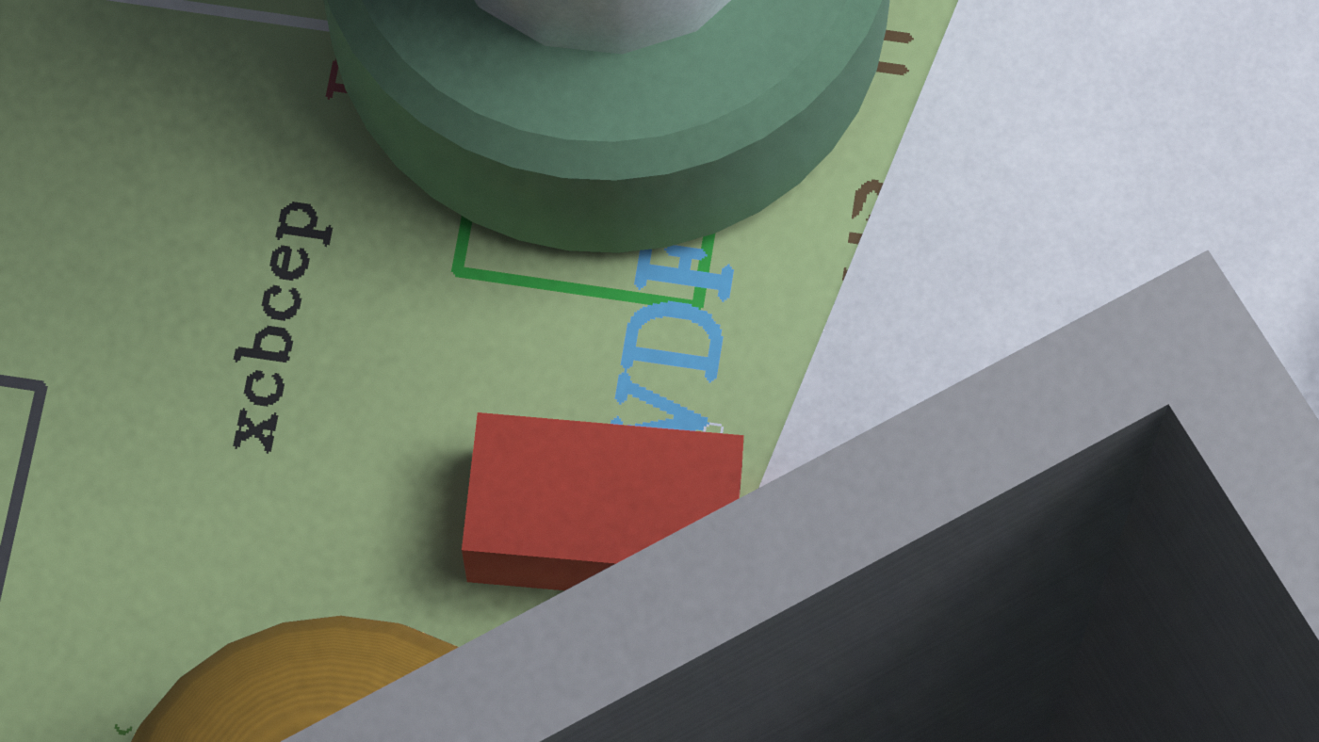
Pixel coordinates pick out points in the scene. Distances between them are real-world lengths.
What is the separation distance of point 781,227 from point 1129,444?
0.787ft

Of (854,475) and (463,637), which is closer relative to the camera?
(854,475)

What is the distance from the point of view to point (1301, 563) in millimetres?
315

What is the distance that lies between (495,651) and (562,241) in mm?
245

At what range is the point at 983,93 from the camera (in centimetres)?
56.9

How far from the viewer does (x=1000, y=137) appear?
567 millimetres

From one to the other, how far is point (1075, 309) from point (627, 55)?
77 mm

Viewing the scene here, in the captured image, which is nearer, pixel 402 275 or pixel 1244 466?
pixel 1244 466

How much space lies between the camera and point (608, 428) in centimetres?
53.5

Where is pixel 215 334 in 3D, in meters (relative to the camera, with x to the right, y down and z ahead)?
(-0.064, -0.005, 0.557)

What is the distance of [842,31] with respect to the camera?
0.536m

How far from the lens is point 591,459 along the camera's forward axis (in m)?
0.534

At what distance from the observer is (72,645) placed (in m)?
0.541

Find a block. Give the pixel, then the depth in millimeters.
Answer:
[584, 494], 532 millimeters

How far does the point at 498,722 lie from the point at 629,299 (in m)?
0.251

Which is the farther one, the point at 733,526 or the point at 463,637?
the point at 463,637

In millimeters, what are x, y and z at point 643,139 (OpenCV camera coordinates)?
(-2, -31, 529)

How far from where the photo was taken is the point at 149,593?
0.544 meters
